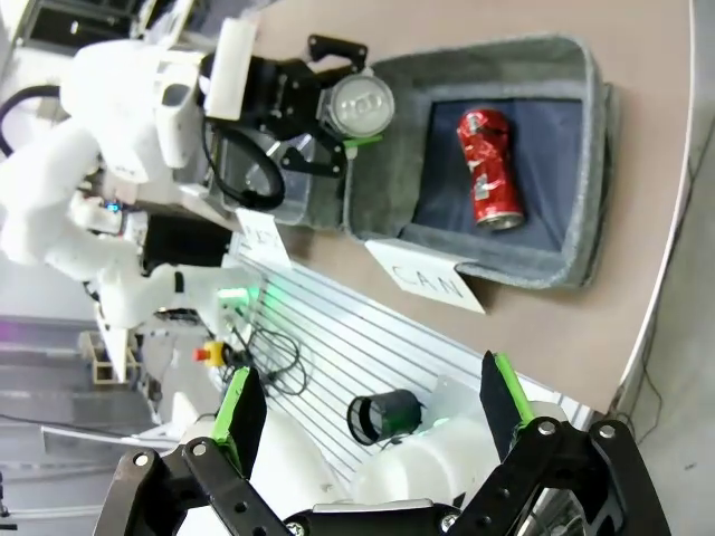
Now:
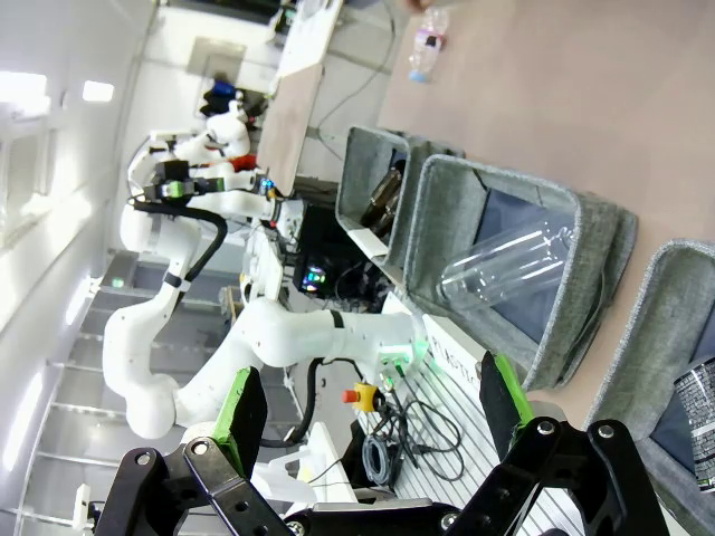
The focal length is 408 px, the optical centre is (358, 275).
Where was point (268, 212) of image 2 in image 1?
[116, 225]
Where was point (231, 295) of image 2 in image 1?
[90, 340]
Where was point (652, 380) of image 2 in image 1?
[399, 179]
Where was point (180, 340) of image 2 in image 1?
[47, 387]
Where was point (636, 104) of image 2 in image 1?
[375, 31]
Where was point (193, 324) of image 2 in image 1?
[56, 375]
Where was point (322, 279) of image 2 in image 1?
hidden
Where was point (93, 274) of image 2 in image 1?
out of view
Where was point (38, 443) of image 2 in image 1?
out of view
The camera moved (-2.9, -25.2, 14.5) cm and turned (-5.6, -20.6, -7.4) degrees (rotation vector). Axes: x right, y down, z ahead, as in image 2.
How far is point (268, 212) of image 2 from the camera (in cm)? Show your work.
Same point in image 1: (116, 225)
Lens distortion: too large to triangulate
Estimated depth ≈ 189.3 cm
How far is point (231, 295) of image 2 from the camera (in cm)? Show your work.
Same point in image 1: (90, 340)
Lens distortion: too large to triangulate
Estimated depth ≈ 493.6 cm
